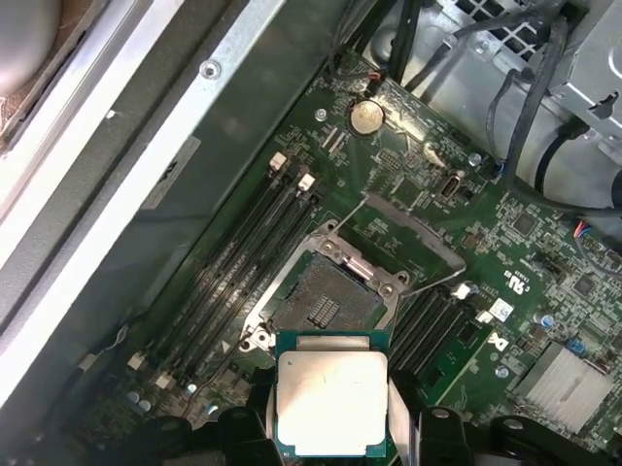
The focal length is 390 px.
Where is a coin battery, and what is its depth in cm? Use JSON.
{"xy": [365, 116], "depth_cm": 23.5}
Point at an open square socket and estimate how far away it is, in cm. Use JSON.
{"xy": [327, 296], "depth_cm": 24.6}
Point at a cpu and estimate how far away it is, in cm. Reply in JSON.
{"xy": [330, 398], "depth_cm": 14.4}
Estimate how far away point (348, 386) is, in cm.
14.4
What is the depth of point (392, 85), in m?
0.240
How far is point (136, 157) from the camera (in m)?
0.093
